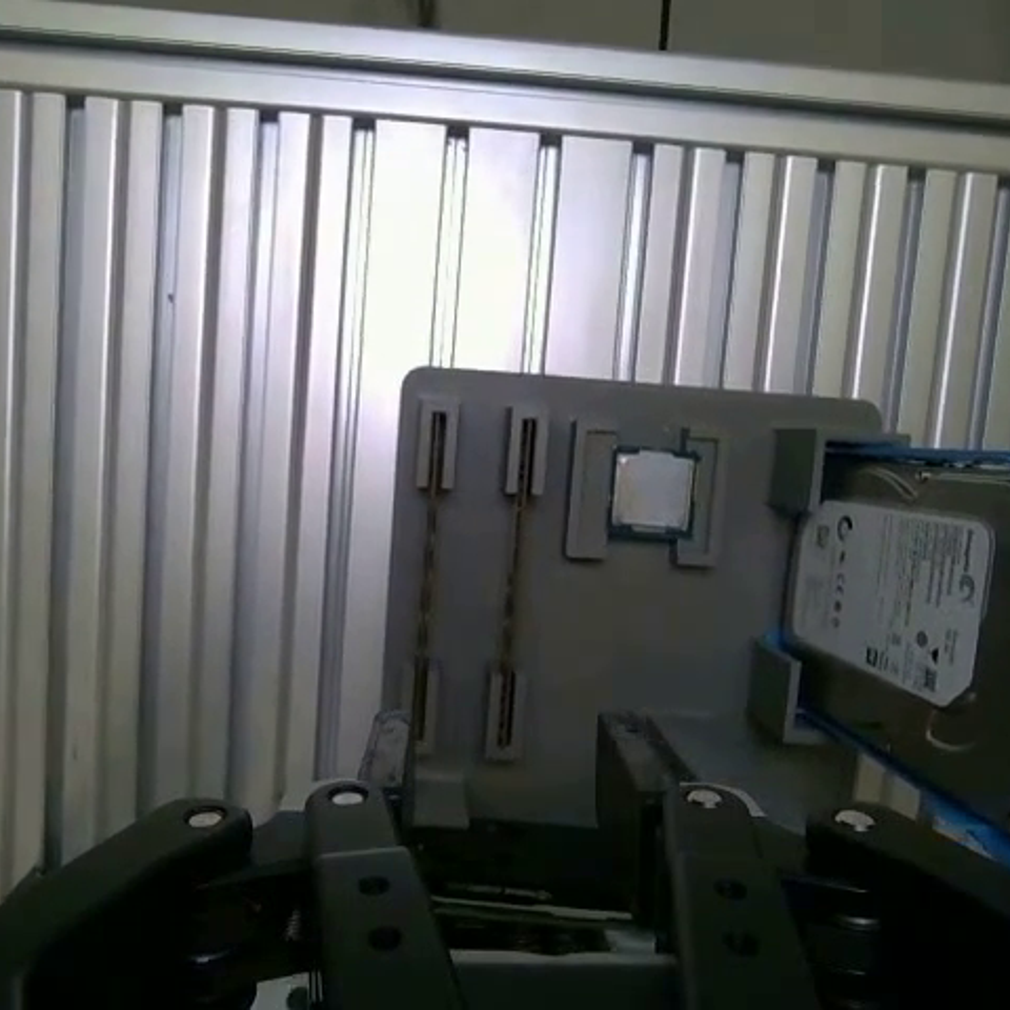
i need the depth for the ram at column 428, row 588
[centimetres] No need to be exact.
Around 35cm
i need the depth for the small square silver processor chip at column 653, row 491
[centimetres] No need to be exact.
Around 34cm
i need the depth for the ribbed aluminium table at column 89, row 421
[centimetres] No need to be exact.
Around 35cm
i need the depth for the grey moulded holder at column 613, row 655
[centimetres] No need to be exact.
Around 36cm
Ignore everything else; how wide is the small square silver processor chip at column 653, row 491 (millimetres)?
Around 32mm
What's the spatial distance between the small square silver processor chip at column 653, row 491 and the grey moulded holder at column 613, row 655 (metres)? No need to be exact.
Around 0.07m
